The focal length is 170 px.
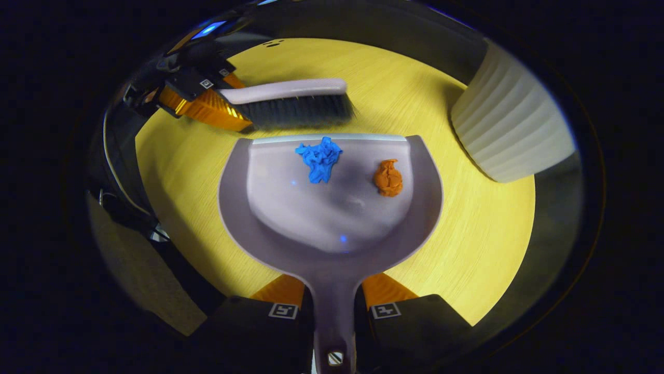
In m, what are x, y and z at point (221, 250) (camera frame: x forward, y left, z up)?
(0.166, 0.143, -0.087)

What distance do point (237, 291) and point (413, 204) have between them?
249mm

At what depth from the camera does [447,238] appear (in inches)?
6.26

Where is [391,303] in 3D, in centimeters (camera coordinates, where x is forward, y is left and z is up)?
(6.7, -3.2, -7.0)

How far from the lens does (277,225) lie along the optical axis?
16.4 centimetres

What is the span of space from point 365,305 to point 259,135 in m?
0.244

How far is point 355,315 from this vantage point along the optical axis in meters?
0.069

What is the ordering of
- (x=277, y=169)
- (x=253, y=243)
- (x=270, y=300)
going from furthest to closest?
(x=277, y=169) > (x=253, y=243) > (x=270, y=300)

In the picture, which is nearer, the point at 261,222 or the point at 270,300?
the point at 270,300

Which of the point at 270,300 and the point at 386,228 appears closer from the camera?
the point at 270,300

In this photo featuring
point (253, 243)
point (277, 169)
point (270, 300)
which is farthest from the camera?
point (277, 169)

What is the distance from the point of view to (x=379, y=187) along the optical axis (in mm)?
166

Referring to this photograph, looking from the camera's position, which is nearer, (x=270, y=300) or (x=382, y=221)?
(x=270, y=300)

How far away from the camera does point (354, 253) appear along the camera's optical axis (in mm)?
154

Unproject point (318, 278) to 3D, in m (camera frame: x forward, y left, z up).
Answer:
(0.110, 0.011, -0.075)

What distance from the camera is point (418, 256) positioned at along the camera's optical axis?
6.14 inches

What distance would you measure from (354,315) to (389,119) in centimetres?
25.2

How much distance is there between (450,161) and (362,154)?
0.133 metres

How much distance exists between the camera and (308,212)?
0.554ft

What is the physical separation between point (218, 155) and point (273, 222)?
153 millimetres

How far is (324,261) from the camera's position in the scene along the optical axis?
0.141m

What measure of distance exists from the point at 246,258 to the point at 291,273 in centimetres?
9.2

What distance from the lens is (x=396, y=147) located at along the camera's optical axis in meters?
0.176
